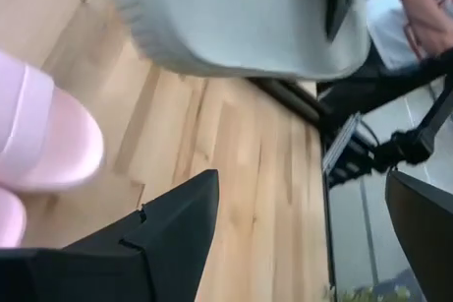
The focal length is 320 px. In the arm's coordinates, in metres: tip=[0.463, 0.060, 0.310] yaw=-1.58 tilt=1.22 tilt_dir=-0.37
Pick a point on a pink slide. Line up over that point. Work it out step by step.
Pink slide: pixel (30, 141)
Where the gripper would land: below the picture
Offset right in the picture: about -0.080 m
Offset up in the picture: about 0.091 m
Picture right, in the arm's axes = (cos(yaw), sin(yaw)) = (cos(-1.58), sin(-1.58)) = (-0.009, -1.000)
Picture up, in the arm's axes = (-sin(yaw), cos(yaw)) = (1.000, -0.009)
Move = offset right * picture right + offset up * picture up = -0.080 * (-0.009, -1.000) + 0.091 * (1.000, -0.009) = (0.092, 0.079) m
Target = tip + move = (0.463, 0.060) + (0.092, 0.079) = (0.555, 0.139) m
Length of the move = sqrt(0.092^2 + 0.079^2) = 0.121 m
Lined up before the move (within 0.02 m)? 0.121 >= 0.02, so no
